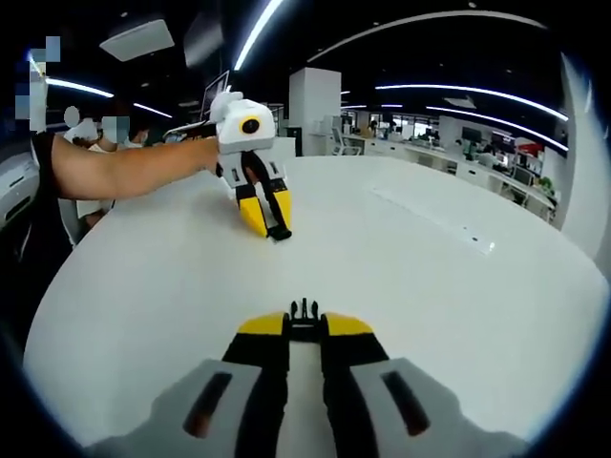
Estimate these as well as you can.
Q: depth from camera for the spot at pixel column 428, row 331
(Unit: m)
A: The spot at pixel column 428, row 331 sits about 0.105 m away.
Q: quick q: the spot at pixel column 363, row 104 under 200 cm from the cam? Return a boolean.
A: false
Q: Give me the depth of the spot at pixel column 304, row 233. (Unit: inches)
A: The depth is 8.9 in.
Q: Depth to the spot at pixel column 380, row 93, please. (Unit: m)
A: That's 4.390 m.
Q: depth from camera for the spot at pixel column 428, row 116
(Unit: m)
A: Somewhere near 3.882 m.
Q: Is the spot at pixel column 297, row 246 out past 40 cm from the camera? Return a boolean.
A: false
